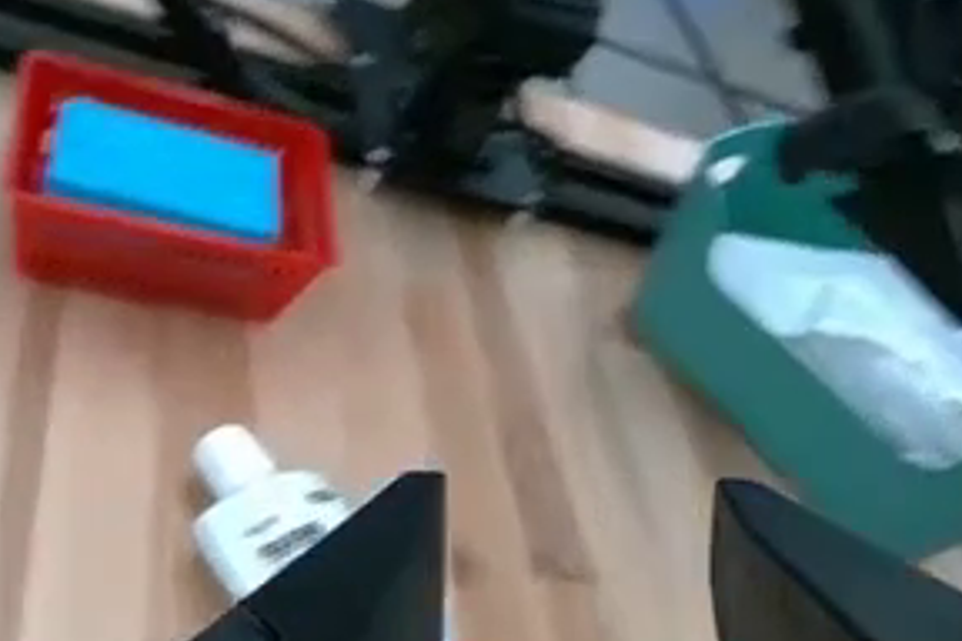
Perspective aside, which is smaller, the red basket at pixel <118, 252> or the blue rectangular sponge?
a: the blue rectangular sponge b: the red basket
a
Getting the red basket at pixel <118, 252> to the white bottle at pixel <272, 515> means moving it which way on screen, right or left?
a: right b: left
a
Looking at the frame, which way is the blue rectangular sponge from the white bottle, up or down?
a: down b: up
b
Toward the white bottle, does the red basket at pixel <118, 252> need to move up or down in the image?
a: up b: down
b
